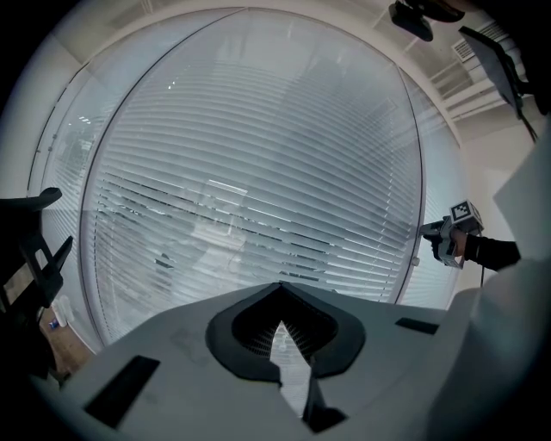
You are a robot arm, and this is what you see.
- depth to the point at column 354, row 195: 28.0 cm
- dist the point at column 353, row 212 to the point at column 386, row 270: 23.5 cm
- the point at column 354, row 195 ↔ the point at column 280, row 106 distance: 27.4 cm
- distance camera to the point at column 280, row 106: 24.7 cm
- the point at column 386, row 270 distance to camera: 31.5 cm
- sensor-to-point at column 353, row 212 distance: 28.1 cm
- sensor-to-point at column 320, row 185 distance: 26.7 cm
